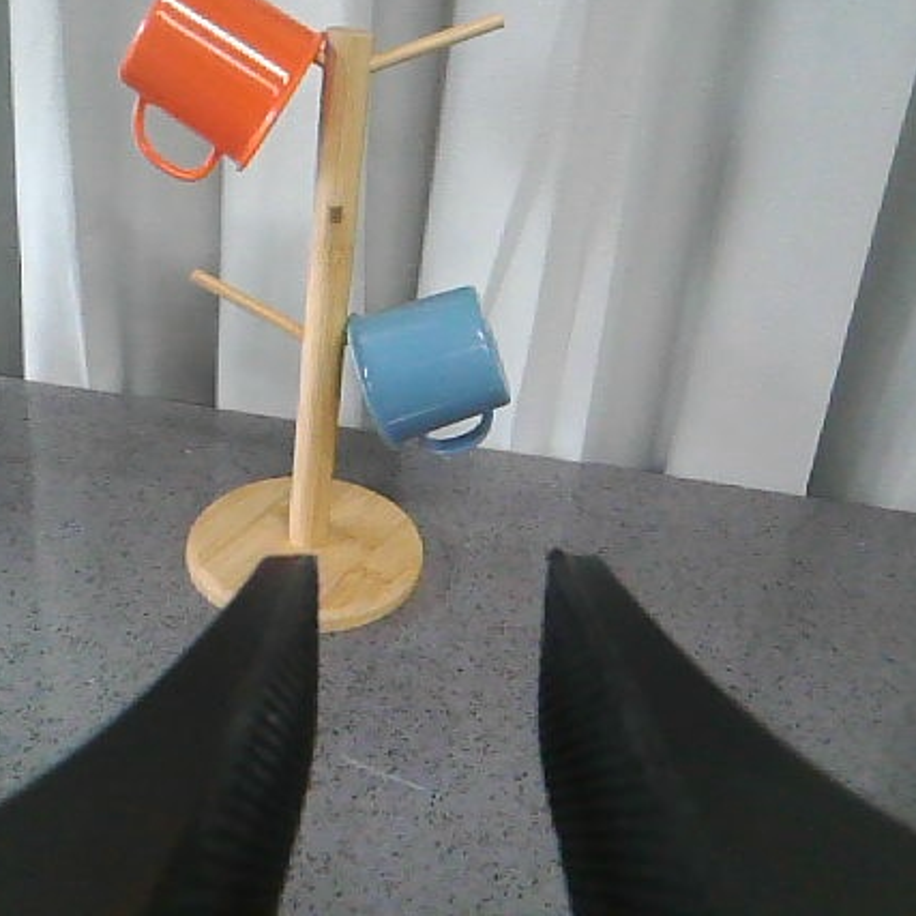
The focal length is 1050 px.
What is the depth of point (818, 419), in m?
0.696
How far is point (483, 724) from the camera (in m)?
0.506
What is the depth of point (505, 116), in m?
0.630
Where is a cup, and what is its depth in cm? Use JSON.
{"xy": [427, 363], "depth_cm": 52.5}
